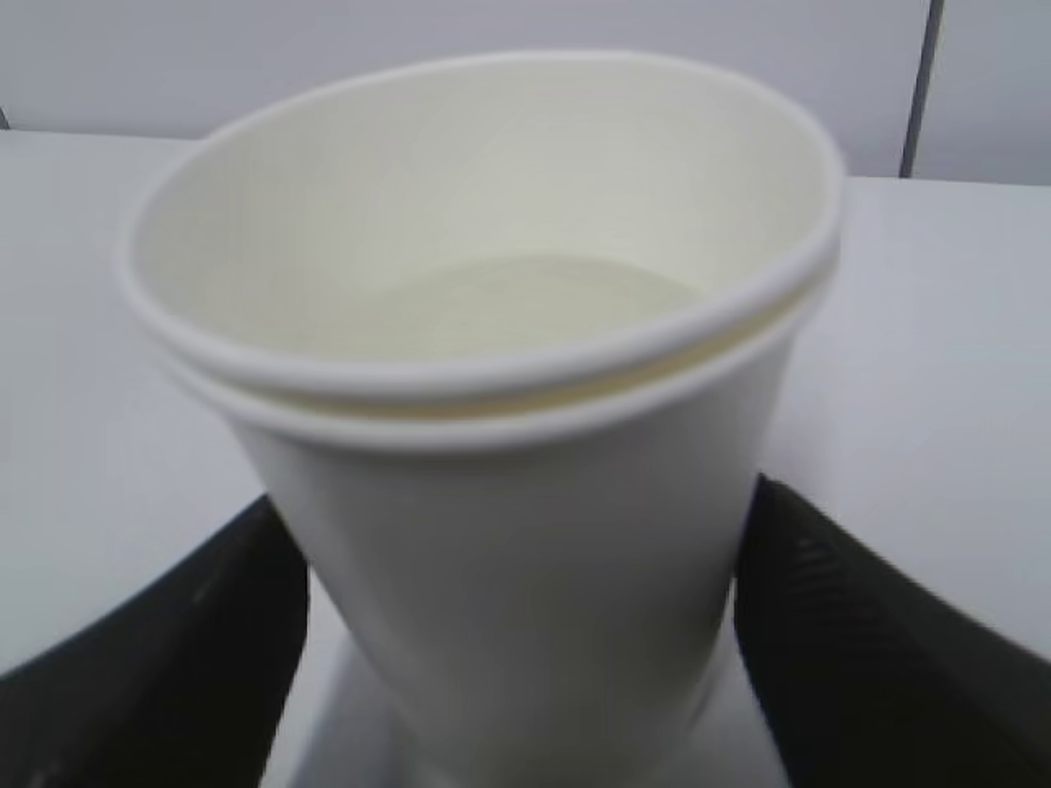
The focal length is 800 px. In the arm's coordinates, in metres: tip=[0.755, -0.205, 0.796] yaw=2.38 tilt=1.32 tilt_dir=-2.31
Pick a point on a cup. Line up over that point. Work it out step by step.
Cup: pixel (560, 624)
Spot straight below the gripper: (534, 643)
Error right in the picture ≈ 0.006 m
Error up in the picture ≈ -0.029 m (measured parallel to the ground, though from here the point appears above the landing spot)
Picture right, in the arm's axes = (cos(yaw), sin(yaw)) = (cos(2.38), sin(2.38)) = (-0.724, 0.690)
Picture up, in the arm's axes = (-sin(yaw), cos(yaw)) = (-0.690, -0.724)
Move = error right × picture right + error up × picture up = 0.006 × (-0.724, 0.690) + (-0.029) × (-0.690, -0.724) = (0.016, 0.025) m
Goal = tip + move = (0.755, -0.205) + (0.016, 0.025) = (0.771, -0.180) m
Length of the move = √(0.016² + 0.025²) = 0.030 m
Lined up before moving (within 0.02 m)? 0.030 ≥ 0.02, so no
